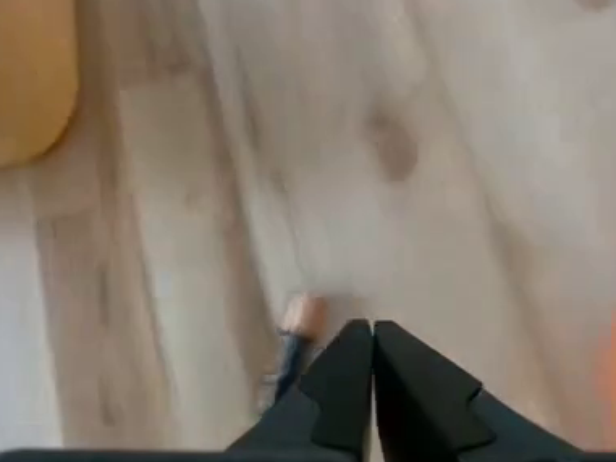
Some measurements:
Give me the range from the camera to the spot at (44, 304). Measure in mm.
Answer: roughly 212 mm
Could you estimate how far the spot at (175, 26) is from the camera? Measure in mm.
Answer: roughly 239 mm
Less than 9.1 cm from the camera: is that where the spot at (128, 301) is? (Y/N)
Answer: N
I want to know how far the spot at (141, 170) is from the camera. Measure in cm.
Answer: roughly 22.3 cm
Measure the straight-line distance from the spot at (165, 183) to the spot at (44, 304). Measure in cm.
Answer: roughly 6.8 cm
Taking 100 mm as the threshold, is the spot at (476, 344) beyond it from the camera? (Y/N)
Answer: Y
